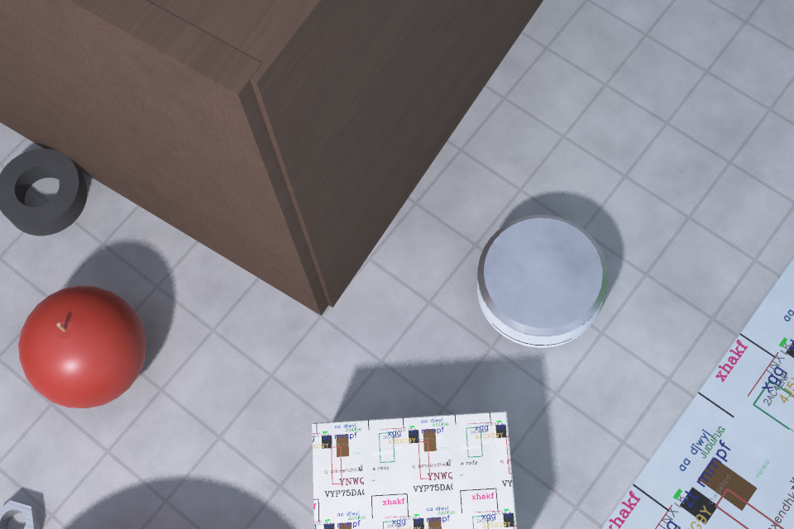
**So how far away from us is the can at <541, 281> in this picture? Write numbers in words.**
seventy-one centimetres

**Is the surface at <458, 442> or the surface at <31, 290> the nearer one?**
the surface at <458, 442>

**How far into the scene is the surface at <56, 329>, counting from the camera? Write numbers in words.**
sixty-eight centimetres

**Depth to the surface at <590, 439>, please. Write numbers in words.**
seventy-one centimetres

**Please verify whether the lens is less than 110 centimetres from the surface at <544, 425>. Answer yes or no.**
yes

**What's the distance to the surface at <141, 173> from the camera position? Write numbers in words.**
seventy centimetres

**the camera and the surface at <407, 419> less than 40 centimetres apart? Answer yes or no.**
no

**Tell me the distance between the can at <541, 281> and the surface at <590, 439>. Write numbers in words.**
eleven centimetres

